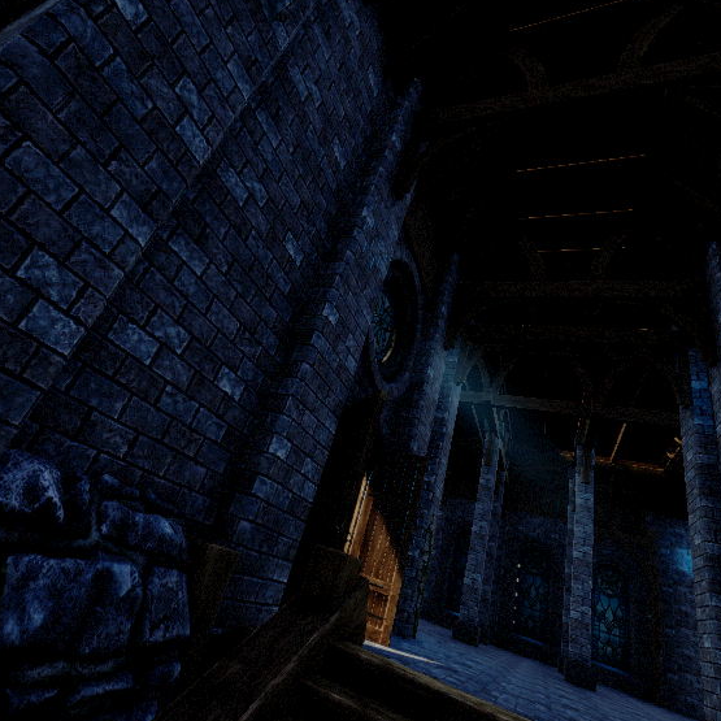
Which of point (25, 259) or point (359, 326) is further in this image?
point (359, 326)

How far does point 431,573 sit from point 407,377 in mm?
17229

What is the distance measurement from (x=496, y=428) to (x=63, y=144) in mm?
15195

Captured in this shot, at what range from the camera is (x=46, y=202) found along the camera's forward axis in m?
1.84

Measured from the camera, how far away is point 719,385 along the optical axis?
688 cm

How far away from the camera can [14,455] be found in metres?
2.01

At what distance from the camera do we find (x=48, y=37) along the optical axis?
5.85 feet

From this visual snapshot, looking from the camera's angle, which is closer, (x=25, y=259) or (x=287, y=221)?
(x=25, y=259)

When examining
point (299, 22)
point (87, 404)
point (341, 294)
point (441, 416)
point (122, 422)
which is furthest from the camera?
point (441, 416)

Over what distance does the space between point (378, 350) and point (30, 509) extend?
5678 millimetres

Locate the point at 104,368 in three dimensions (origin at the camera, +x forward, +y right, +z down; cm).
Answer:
(246, -156, 4)

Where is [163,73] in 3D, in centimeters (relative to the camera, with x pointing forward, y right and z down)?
(233, -117, -169)

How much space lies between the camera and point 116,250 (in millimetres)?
2167

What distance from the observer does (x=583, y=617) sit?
12520 mm

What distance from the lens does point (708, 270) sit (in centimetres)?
764

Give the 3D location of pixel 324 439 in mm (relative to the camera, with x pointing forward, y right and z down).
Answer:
(4438, -401, 835)

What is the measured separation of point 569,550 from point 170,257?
18.7 metres

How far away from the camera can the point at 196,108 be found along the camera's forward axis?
8.43 ft

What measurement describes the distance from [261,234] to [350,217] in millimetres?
1623

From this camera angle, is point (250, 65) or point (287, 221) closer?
point (250, 65)

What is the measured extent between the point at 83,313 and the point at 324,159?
3.36 m

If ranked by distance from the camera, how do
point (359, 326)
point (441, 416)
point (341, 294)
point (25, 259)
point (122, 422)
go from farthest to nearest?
point (441, 416) → point (359, 326) → point (341, 294) → point (122, 422) → point (25, 259)

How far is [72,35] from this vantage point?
1871 millimetres
